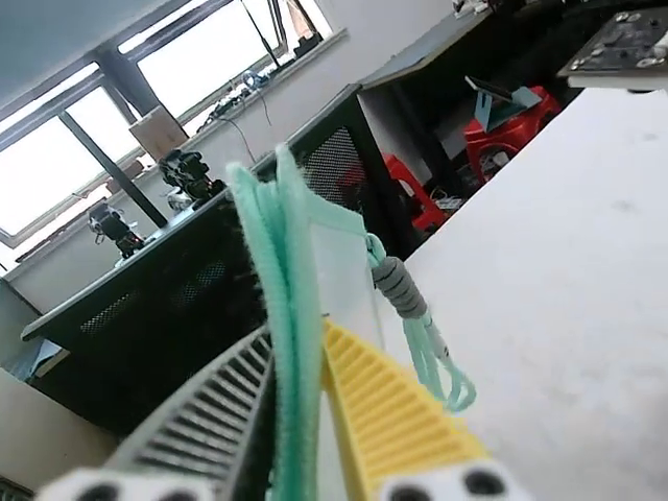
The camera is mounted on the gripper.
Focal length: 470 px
### Is it more than 400 cm from the camera to the red stool seen at <503, 134>? Reply YES or NO.
NO

### Say whether the point at <242, 124> sits closer to the lens than the point at <549, 457> does. Reply YES or NO.
NO

### Find the distance between the point at <475, 271> and the camera.
about 47.2 cm

### Please give distance of the point at <549, 457> from the red stool seen at <503, 134>.
about 175.6 cm

### 90 cm — is the point at <205, 349> closer than that to the camera? Reply YES or NO.
YES

### When you look at this photo, can you tell me which of the two, the point at <478, 63> or the point at <636, 116>, is positioned farther away from the camera that took it?
the point at <478, 63>

### i need the depth for the point at <648, 148>
about 44.5 cm

### Say how far the point at <205, 349> is from the point at <478, 63>.
about 188.6 cm

